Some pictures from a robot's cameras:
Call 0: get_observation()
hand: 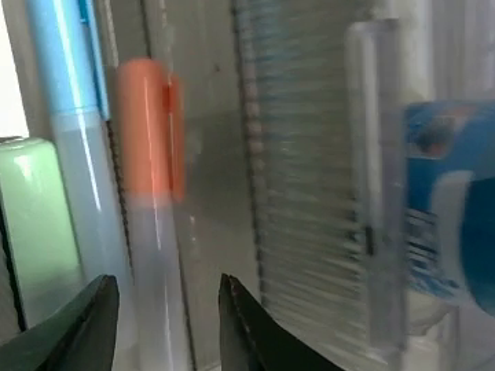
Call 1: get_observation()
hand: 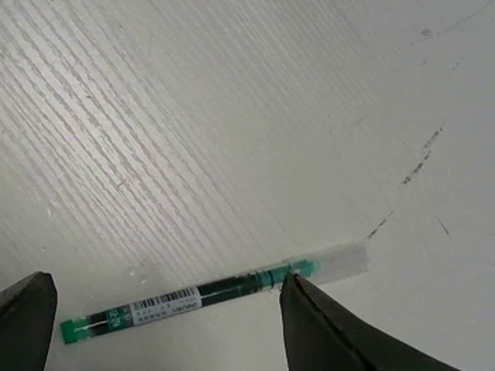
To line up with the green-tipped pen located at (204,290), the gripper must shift right.
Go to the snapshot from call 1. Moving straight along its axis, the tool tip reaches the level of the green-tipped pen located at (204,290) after 4.4 centimetres.
